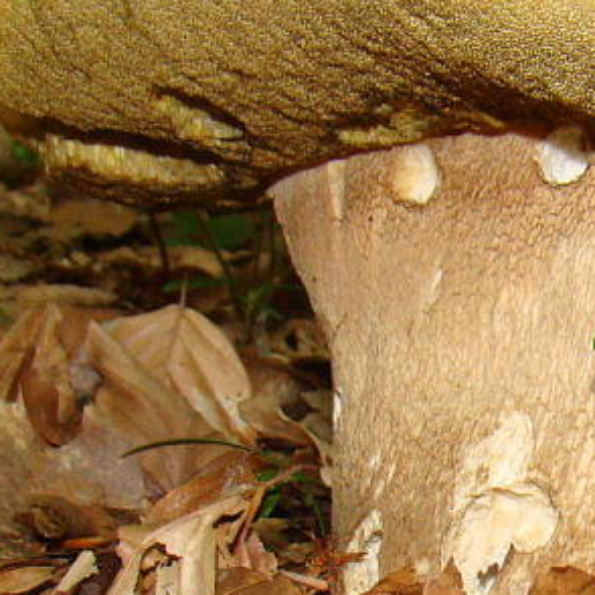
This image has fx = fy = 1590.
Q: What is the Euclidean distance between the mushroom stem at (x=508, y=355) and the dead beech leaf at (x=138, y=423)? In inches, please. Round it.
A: 3 in.
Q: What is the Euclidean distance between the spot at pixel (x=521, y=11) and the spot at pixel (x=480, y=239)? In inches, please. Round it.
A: 2 in.
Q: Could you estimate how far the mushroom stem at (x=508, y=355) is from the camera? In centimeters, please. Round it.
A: 23 cm.
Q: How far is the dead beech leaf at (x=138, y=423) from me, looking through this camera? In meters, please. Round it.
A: 0.28 m.
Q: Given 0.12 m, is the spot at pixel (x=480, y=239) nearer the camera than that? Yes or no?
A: No.
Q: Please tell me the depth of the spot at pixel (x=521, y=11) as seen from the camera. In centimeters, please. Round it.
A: 19 cm.
